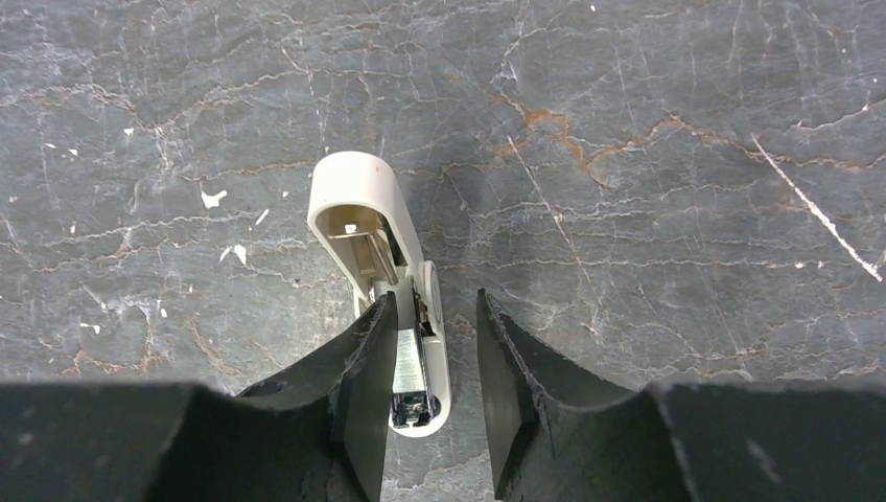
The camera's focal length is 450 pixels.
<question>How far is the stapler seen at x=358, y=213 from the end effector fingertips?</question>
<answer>4.7 cm</answer>
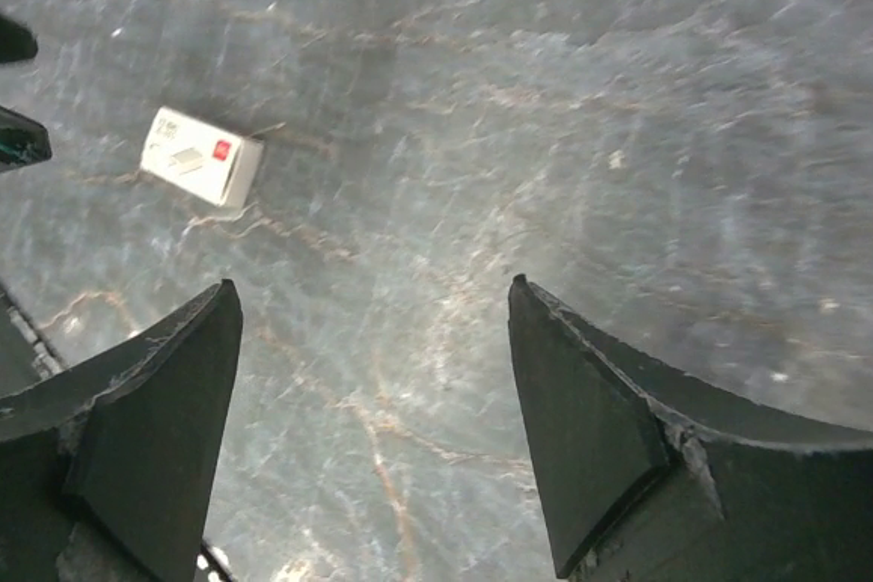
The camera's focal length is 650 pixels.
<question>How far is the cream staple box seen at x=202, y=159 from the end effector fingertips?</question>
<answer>15.9 cm</answer>
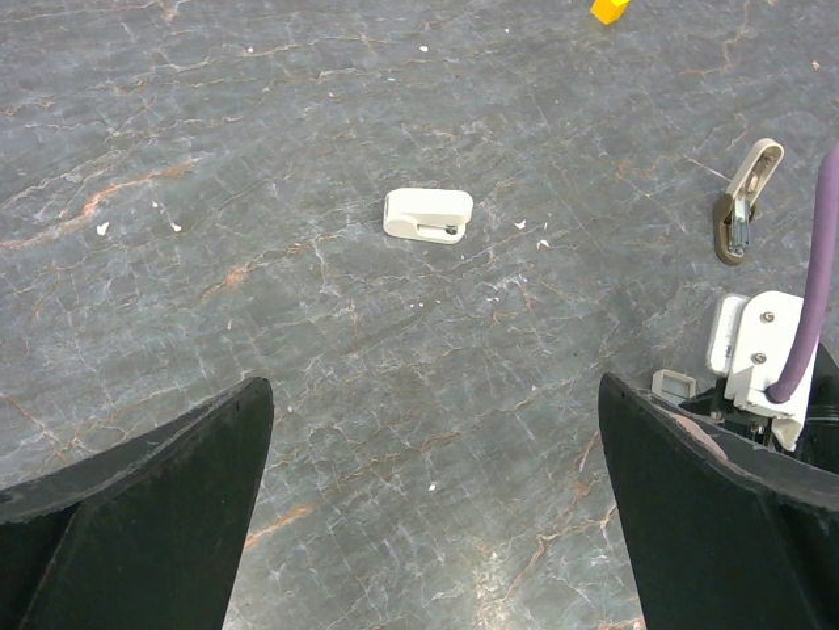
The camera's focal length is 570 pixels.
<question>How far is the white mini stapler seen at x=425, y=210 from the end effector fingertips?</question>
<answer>29.0 cm</answer>
